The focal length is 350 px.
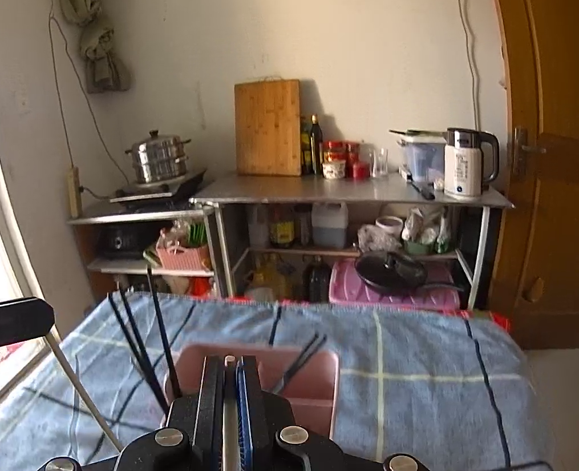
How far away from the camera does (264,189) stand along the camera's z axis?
1.38m

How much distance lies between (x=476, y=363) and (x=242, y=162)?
1.38 metres

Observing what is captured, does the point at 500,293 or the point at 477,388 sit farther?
the point at 500,293

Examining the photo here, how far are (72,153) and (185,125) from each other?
0.58 m

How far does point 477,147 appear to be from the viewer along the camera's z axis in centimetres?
105.4

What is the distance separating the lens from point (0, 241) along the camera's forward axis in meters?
1.10

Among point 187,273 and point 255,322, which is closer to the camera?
point 255,322

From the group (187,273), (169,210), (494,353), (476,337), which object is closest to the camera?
(494,353)

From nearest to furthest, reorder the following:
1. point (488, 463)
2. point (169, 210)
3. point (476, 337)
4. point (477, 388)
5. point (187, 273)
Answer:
point (488, 463) < point (477, 388) < point (476, 337) < point (169, 210) < point (187, 273)

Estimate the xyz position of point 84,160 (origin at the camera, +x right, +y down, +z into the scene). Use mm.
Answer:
(-973, -397, 1472)

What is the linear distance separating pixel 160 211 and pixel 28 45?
3.314 feet

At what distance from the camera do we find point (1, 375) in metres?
1.15

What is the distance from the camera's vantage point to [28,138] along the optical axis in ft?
3.75

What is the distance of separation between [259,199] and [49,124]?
39.72 inches

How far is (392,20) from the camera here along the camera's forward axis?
1322 millimetres

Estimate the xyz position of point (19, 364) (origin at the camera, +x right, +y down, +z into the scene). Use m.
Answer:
(-1.288, 0.600, 1.236)

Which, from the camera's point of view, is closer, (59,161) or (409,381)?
(409,381)

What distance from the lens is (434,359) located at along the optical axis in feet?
1.52

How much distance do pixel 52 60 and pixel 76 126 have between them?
14.43 inches

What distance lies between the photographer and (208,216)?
1.30 meters

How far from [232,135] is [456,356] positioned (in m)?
1.45

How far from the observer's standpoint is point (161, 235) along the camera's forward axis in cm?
144.2

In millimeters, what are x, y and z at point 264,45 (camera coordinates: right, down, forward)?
(-79, -886, 1470)
